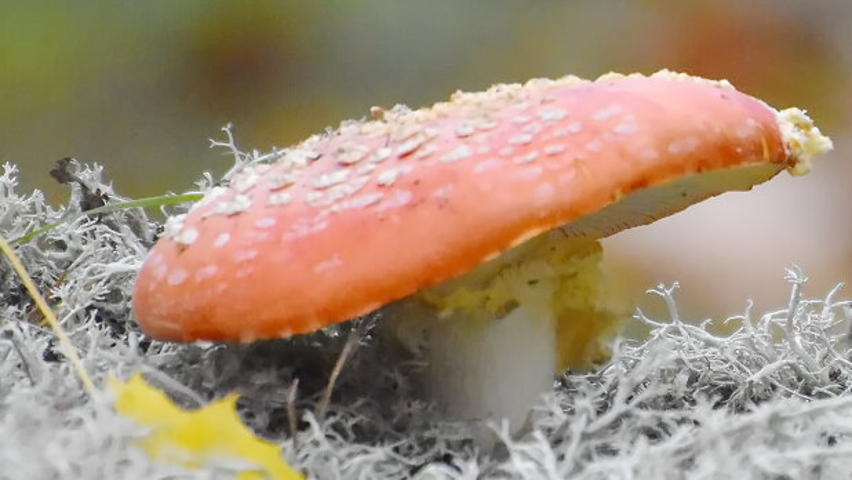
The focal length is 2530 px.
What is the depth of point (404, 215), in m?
0.454
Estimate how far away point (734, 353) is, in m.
0.560
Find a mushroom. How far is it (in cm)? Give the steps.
Pixel: (462, 225)
Opposite edges: (135, 305), (819, 137)
Span in the image = sqrt((819 - 135)**2 + (305 - 137)**2) = 704 px
Physical span ~ 13.1 cm
Distance from the camera = focal length * physical span / span in the image = 2530 * 13.1 / 704 = 47.1 cm
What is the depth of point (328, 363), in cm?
49.8
